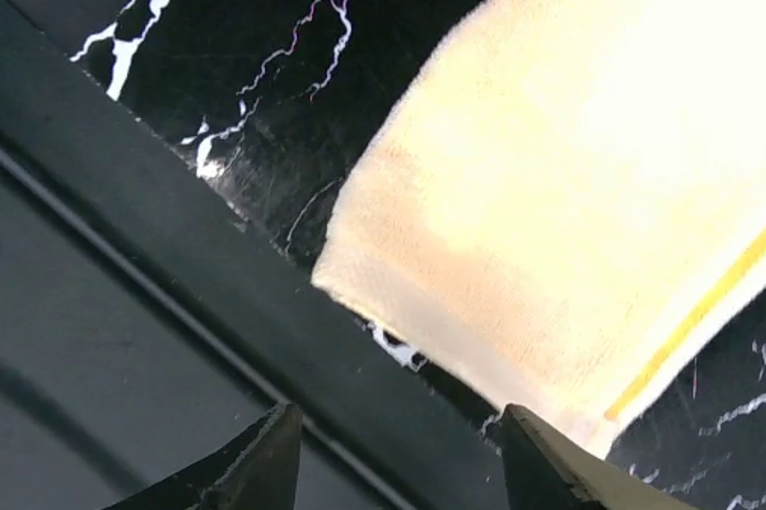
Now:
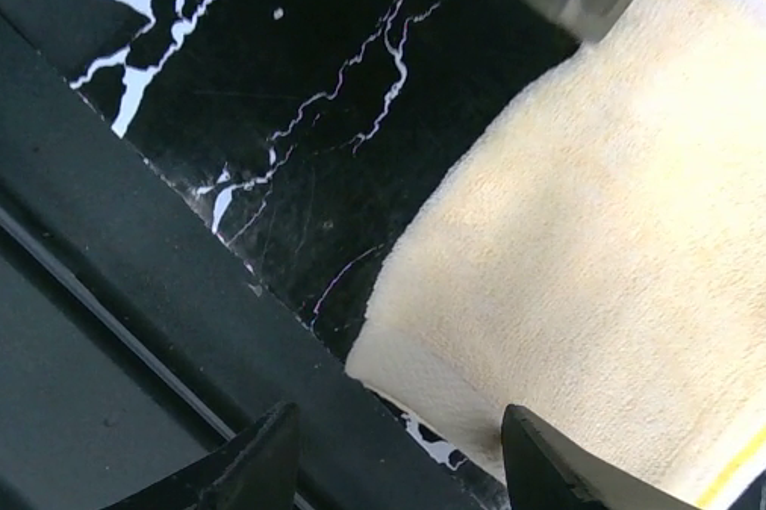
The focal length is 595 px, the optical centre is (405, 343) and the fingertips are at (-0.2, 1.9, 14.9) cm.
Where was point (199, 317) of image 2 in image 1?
[194, 253]
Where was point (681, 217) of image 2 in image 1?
[597, 135]
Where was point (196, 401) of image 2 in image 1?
[196, 325]
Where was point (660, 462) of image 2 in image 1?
[594, 353]
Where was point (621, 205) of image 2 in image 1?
[541, 128]
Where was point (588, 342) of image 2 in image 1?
[523, 250]
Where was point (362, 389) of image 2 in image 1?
[333, 304]
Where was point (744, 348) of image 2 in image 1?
[663, 249]
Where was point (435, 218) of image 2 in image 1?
[381, 150]
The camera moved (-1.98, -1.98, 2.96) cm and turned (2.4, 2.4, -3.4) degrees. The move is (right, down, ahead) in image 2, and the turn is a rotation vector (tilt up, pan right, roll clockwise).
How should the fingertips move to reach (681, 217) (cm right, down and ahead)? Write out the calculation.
Same point in image 1: (597, 135)
Lens distortion: small
Without the rotation = (597, 135) rotated by (-2.4, -2.4, 3.4) degrees = (578, 176)
Shift in x = 578 - 681 = -103 px
Pixels from centre = 578 - 405 = 173 px
Depth = (focal length * move right - pixels from centre * move ahead) / shift = (595 * (-1.98) - 173 * 2.96) / (-103) = (-1178.1 - 512.08) / (-103) = -1690.18 / (-103) = 16.4 cm
Right of the camera = (x - centre x) * depth / focal length = (681 - 405) * 16.4 / 595 = 7.6 cm
Down from the camera = (y - centre y) * depth / focal length = (217 - 343) * 16.4 / 595 = -3.5 cm
From the fingertips = (right, down, depth) - fingertips = (7.6, -3.5, 16.4) - (-0.2, 1.9, 14.9) = (7.8, -5.4, 1.5) cm
Between the fingers? no
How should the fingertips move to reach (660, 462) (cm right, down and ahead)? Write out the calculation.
Same point in image 1: (594, 353)
Lens distortion: small
Without the rotation = (594, 353) rotated by (-2.4, -2.4, 3.4) degrees = (566, 388)
Shift in x = 566 - 660 = -94 px
Pixels from centre = 566 - 405 = 161 px
Depth = (focal length * move right - pixels from centre * move ahead) / shift = (595 * (-1.98) - 161 * 2.96) / (-94) = (-1178.1 - 476.56) / (-94) = -1654.66 / (-94) = 17.6 cm
Right of the camera = (x - centre x) * depth / focal length = (660 - 405) * 17.6 / 595 = 7.5 cm
Down from the camera = (y - centre y) * depth / focal length = (462 - 343) * 17.6 / 595 = 3.5 cm
From the fingertips = (right, down, depth) - fingertips = (7.5, 3.5, 17.6) - (-0.2, 1.9, 14.9) = (7.7, 1.6, 2.7) cm
Between the fingers? no
